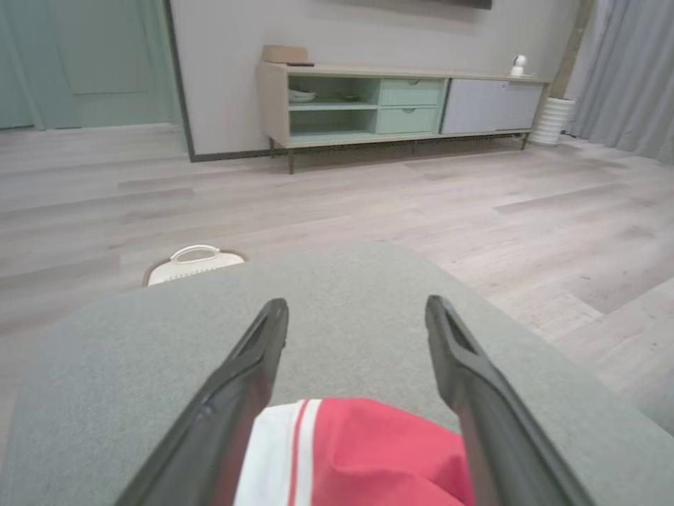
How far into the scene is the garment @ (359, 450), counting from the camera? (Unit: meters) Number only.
0.18
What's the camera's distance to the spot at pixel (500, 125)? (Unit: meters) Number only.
2.48
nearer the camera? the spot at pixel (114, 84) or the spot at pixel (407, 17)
spot at pixel (407, 17)
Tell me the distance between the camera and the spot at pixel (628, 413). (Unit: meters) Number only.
0.28
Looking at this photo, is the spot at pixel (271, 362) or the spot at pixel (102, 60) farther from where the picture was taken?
spot at pixel (102, 60)
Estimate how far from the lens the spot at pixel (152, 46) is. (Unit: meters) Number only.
2.54
